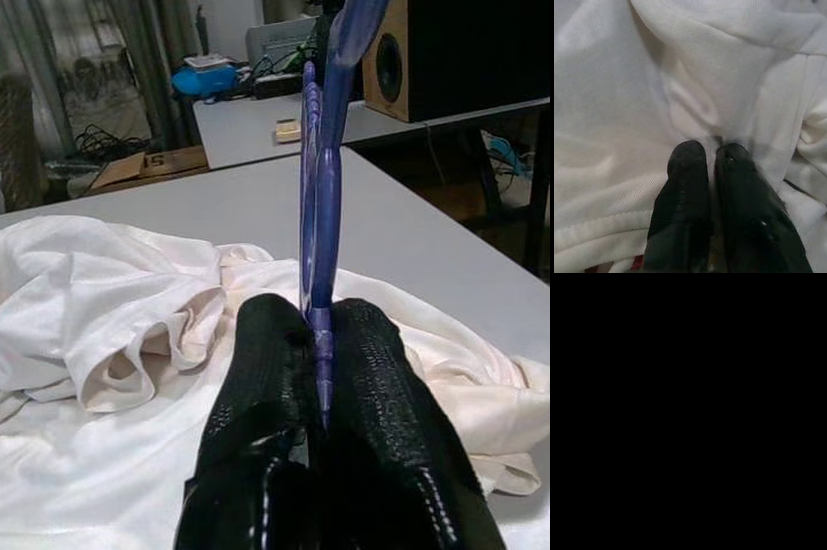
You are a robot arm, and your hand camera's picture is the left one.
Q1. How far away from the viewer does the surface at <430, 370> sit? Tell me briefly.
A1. I'd say 22.5 centimeters.

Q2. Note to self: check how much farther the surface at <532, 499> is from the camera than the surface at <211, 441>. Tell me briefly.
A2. Roughly 13.6 centimeters farther from the camera.

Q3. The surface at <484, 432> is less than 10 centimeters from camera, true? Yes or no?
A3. no

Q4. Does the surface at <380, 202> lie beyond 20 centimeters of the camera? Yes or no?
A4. yes

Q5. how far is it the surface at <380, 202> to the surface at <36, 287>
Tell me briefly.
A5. It's about 36.4 centimeters.

